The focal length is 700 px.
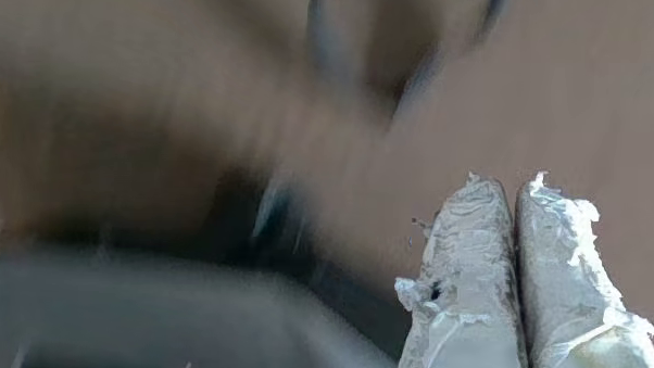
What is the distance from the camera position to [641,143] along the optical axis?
591mm

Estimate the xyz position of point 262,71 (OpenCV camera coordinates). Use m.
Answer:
(-0.060, -0.110, 0.724)

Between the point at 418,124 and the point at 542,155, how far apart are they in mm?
122

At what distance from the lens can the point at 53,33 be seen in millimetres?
805

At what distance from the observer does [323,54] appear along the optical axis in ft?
2.277

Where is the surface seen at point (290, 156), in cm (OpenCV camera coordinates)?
(-3.4, -2.7, 73.8)

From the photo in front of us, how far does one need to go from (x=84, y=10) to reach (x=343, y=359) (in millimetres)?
495

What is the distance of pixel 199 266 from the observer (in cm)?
54.6

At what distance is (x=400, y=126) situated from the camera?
26.84 inches

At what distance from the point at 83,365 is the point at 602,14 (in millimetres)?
507

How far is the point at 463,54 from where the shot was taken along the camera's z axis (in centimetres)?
63.9

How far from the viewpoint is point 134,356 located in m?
0.543

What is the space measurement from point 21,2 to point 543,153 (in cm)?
56.6

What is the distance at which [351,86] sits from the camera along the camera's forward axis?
691 mm

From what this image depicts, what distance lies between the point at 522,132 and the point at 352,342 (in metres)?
0.270

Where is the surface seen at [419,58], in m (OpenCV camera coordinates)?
(0.088, -0.116, 0.656)

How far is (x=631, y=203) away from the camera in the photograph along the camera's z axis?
60.8 centimetres

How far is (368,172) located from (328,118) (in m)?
0.065
